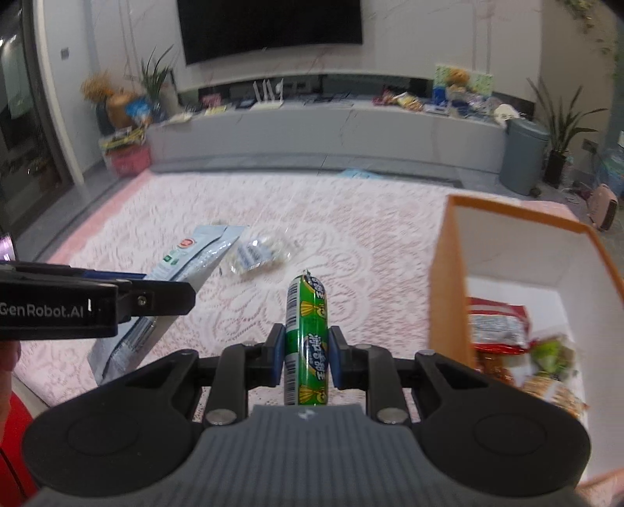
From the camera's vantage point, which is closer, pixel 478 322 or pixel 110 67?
pixel 478 322

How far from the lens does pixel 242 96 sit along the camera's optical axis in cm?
176.3

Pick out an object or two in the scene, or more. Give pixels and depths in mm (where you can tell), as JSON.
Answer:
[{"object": "orange box", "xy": [449, 281]}, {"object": "green sausage stick", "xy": [307, 335], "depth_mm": 126}]

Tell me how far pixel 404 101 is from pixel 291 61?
0.755 meters

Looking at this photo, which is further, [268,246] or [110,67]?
[110,67]

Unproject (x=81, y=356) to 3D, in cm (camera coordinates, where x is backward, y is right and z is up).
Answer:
(-29.0, -30.4, -12.5)

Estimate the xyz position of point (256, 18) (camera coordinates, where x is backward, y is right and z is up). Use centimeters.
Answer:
(-128.9, -31.9, 148.5)

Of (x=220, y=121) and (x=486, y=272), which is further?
(x=220, y=121)

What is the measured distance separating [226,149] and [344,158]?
789 millimetres

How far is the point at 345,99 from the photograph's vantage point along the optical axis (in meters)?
1.637

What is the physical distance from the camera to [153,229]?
499mm

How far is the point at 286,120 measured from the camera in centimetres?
159.2

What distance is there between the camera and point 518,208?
0.267m

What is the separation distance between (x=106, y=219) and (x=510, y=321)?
30.25 inches

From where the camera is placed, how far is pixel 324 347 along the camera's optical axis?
12.5cm

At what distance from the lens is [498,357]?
244 millimetres

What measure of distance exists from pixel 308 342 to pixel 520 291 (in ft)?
1.134

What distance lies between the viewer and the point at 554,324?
272 millimetres
